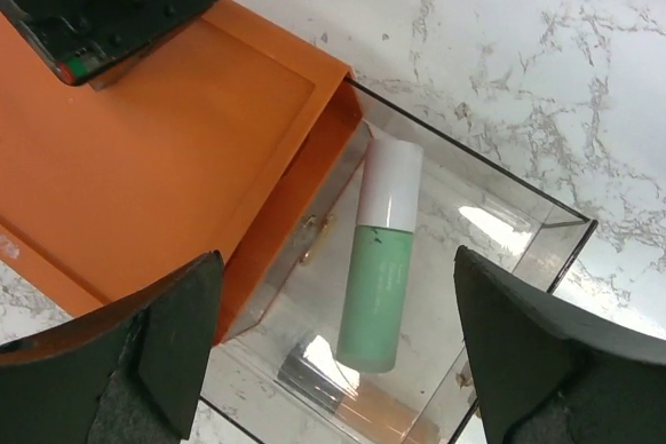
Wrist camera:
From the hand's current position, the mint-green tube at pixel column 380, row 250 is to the right.
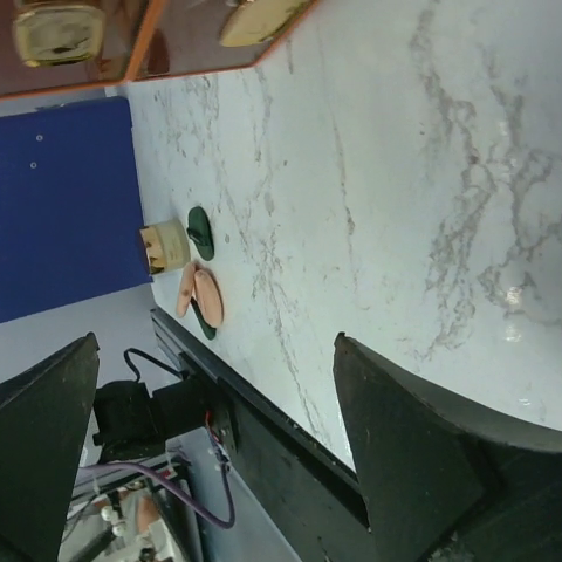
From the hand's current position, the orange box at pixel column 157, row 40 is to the left.
